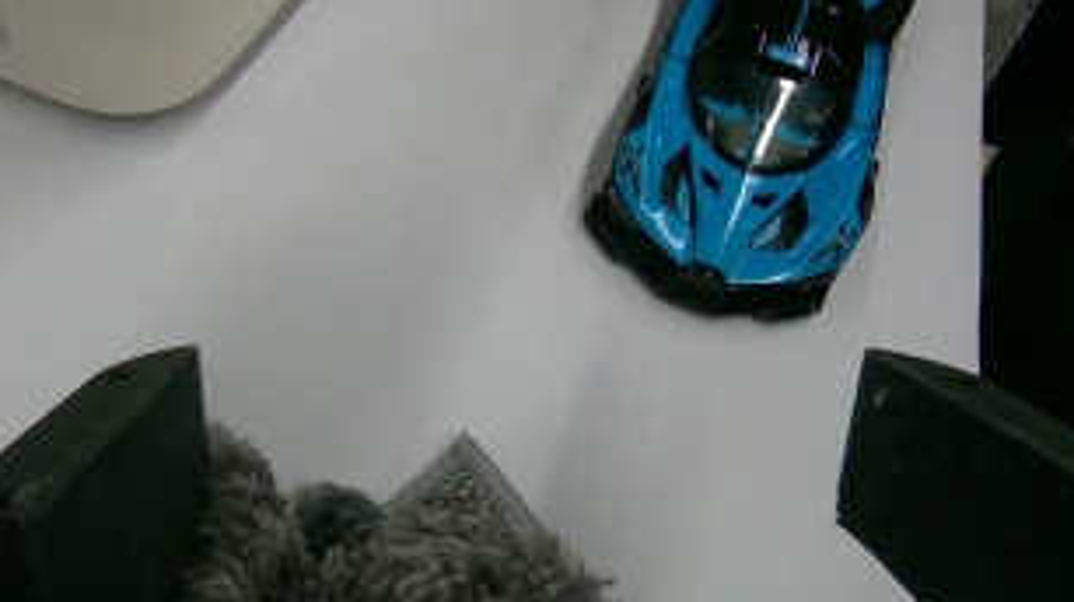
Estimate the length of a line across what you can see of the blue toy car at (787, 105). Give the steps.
Real size ≈ 6.4 cm
Opposite edges: (660, 51), (876, 143)
Apparent size = √((876 − 660)² + (143 − 51)²) = 235 px
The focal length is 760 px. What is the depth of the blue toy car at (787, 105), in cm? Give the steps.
Depth = focal length × real size / apparent size = 760 × 6.4 / 235 = 20.7 cm
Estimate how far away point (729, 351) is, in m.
0.199
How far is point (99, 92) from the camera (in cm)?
19.5
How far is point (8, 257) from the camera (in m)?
0.194
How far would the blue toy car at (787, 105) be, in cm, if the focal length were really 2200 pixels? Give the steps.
Depth = focal length × real size / apparent size = 2200 × 6.4 / 235 = 59.9 cm
